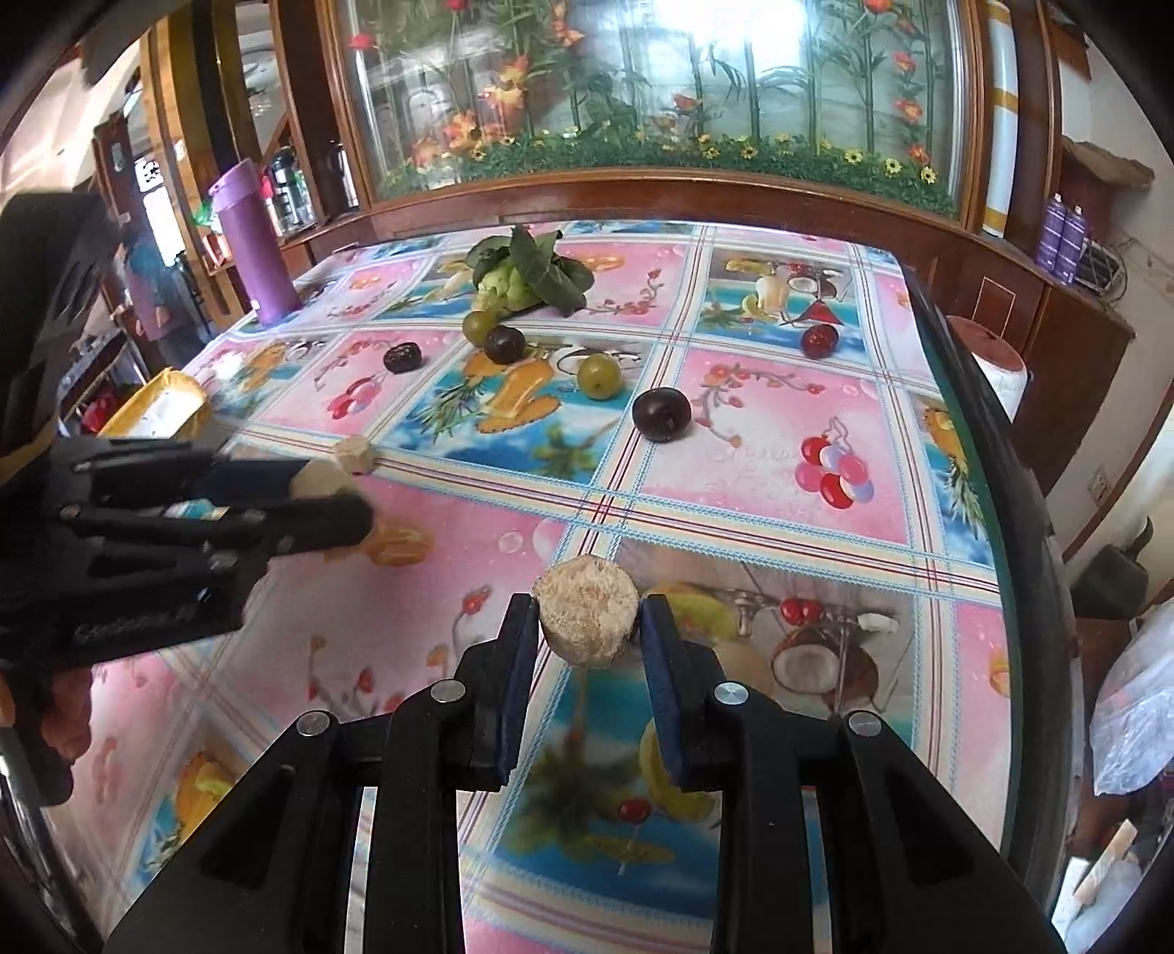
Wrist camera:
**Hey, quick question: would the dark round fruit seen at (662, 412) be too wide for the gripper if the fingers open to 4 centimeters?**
no

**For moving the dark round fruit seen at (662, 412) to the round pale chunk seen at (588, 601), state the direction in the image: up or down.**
down

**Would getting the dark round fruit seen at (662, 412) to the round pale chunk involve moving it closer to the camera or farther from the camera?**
closer

